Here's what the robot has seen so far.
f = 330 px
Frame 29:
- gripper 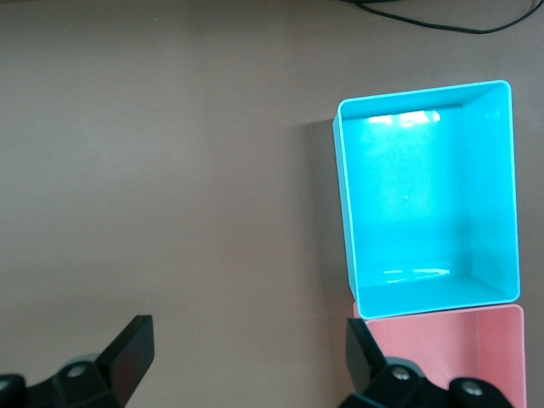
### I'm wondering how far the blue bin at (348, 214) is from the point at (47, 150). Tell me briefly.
roughly 0.515 m

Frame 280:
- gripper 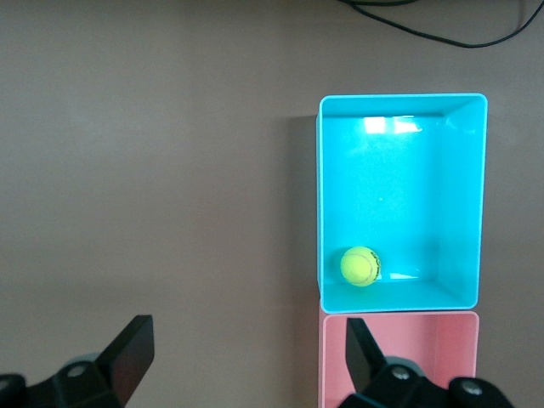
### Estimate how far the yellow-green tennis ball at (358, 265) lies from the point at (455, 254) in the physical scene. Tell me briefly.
Roughly 0.165 m.

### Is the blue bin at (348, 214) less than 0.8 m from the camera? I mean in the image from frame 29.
yes

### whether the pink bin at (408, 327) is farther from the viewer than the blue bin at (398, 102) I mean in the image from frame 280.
yes

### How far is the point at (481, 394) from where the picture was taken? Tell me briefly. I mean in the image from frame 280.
I'd estimate 0.092 m.

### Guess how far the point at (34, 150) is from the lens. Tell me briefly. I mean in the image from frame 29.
About 0.560 m.

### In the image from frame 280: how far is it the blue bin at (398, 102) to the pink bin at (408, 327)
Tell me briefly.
I'd say 0.402 m.

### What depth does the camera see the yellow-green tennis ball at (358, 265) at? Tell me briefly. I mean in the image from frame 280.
Approximately 0.536 m.

